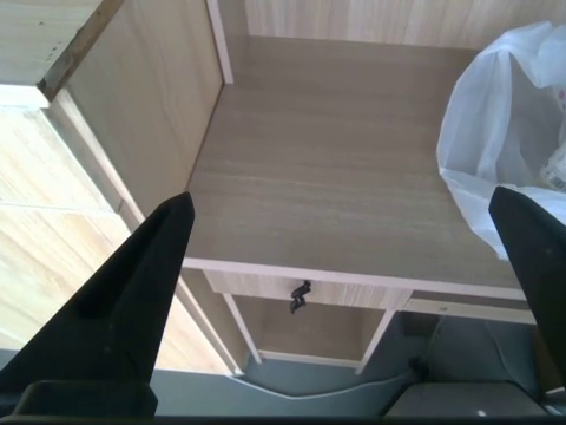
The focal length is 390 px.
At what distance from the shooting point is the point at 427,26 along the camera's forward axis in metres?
0.666

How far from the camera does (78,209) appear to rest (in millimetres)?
377

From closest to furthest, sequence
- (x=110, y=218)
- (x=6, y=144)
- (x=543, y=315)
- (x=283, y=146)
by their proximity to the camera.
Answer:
(x=543, y=315), (x=6, y=144), (x=110, y=218), (x=283, y=146)

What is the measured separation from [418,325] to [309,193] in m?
0.780

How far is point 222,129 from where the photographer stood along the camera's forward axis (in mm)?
590

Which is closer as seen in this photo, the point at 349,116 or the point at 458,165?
the point at 458,165

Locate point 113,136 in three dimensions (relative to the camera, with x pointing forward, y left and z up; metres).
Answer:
(0.344, 0.146, 0.066)

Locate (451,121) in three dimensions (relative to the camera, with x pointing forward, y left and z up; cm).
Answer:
(53.0, -23.5, 12.8)

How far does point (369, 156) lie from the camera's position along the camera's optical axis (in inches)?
21.83

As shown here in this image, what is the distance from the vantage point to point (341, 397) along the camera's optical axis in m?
1.013

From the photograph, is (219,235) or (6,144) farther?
(219,235)

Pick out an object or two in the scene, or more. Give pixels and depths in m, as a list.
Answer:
- small dark handle (298, 294): 0.496 m

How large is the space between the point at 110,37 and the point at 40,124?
0.098 m

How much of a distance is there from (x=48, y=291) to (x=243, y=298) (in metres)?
0.321

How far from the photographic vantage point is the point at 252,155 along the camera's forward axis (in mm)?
560

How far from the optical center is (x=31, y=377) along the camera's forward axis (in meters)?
0.071

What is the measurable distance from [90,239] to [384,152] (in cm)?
39.6

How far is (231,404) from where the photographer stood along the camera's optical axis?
3.348 ft
